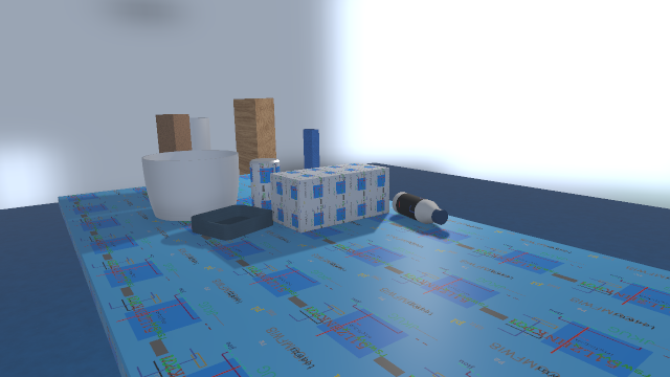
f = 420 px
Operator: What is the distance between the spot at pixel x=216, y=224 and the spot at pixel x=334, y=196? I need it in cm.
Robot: 23.3
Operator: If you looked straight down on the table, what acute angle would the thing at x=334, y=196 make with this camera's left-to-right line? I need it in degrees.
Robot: 37
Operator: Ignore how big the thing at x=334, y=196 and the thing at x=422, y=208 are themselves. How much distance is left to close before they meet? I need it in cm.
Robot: 1.4
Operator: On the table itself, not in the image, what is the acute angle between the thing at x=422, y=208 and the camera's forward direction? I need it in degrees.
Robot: 25
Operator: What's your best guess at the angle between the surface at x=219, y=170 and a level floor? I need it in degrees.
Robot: 89
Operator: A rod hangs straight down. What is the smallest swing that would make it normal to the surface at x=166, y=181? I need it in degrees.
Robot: 87
